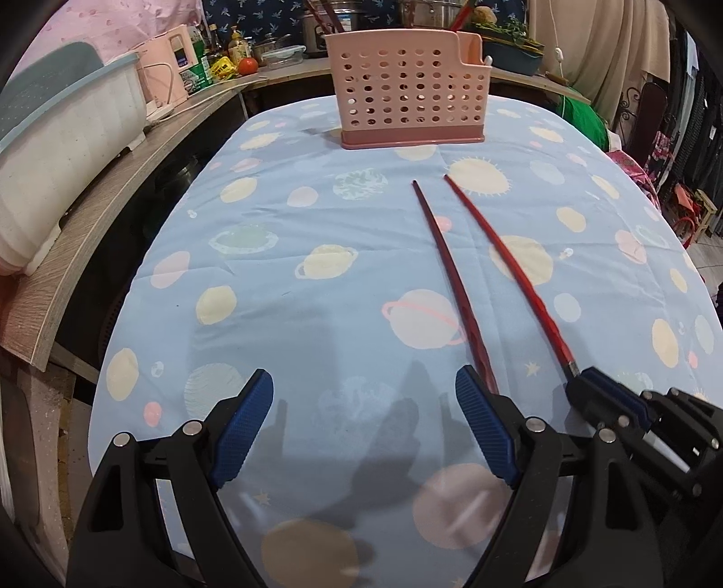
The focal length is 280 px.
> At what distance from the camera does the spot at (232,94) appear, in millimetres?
Approximately 437 millimetres
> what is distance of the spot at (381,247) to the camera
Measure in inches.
Approximately 8.0 inches
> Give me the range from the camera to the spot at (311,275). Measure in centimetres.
Approximately 19.4 centimetres
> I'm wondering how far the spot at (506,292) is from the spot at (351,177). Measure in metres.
Approximately 0.182 metres
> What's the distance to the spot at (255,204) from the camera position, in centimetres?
Approximately 25.2 centimetres
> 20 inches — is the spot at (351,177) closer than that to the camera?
Yes
